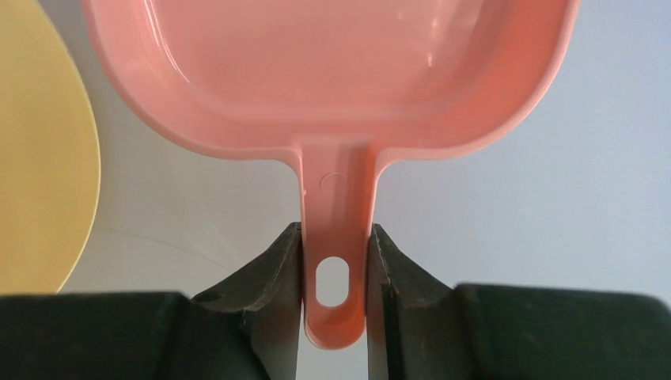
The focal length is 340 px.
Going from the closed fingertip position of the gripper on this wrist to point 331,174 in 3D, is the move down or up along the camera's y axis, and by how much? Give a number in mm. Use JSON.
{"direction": "up", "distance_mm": 22}

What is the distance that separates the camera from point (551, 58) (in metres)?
0.098

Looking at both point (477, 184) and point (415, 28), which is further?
point (477, 184)

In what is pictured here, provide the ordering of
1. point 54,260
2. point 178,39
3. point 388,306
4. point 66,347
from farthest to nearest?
point 54,260 → point 178,39 → point 388,306 → point 66,347

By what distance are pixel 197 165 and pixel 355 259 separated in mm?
143

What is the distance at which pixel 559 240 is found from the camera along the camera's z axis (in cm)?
22.6

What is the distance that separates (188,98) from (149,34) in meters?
0.024

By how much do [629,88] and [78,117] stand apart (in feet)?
1.169

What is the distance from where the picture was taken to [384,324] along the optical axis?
0.075 m

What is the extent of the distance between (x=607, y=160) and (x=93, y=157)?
0.331 m

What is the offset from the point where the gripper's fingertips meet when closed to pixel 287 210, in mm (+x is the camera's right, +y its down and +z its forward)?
(-23, -4, 74)

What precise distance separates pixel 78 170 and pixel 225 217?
9.1cm

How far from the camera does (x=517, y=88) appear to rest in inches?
4.27

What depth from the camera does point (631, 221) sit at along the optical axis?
22.6 centimetres

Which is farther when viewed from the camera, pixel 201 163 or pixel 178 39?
pixel 201 163

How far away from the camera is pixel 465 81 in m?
0.126

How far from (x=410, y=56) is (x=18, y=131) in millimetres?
228

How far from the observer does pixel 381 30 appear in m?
0.119

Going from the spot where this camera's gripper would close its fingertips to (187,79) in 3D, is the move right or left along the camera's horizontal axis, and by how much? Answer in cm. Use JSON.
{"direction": "left", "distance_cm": 4.6}

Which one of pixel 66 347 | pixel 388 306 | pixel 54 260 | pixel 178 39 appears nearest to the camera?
pixel 66 347

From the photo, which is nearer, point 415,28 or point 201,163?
point 415,28

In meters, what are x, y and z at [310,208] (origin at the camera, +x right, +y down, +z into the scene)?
(-0.007, 0.007, 0.115)

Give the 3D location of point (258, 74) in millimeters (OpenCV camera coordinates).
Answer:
(-27, -41, 122)

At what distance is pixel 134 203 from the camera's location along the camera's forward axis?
0.227m

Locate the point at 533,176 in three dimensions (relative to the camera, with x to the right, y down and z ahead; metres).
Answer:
(0.134, -0.008, 0.224)

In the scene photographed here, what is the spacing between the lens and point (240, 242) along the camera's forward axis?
0.223 m

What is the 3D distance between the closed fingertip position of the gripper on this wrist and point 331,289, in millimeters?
66
